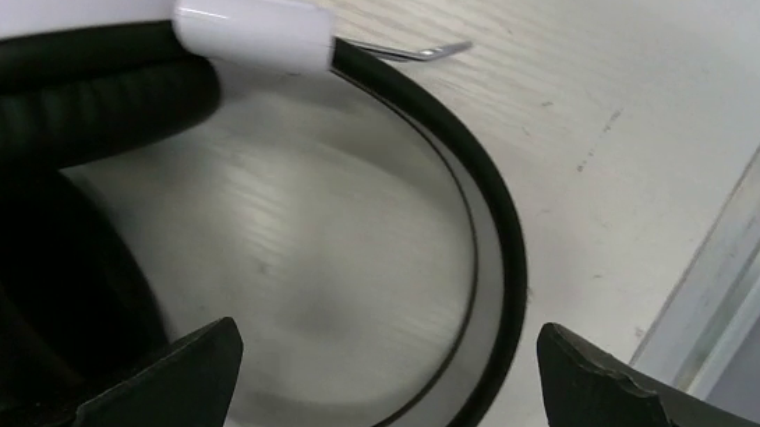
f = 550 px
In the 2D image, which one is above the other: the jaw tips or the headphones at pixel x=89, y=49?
the headphones at pixel x=89, y=49
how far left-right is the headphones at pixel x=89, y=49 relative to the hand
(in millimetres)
left 59
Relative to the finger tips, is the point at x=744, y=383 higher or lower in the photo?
lower
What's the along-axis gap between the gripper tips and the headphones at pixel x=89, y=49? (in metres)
0.023
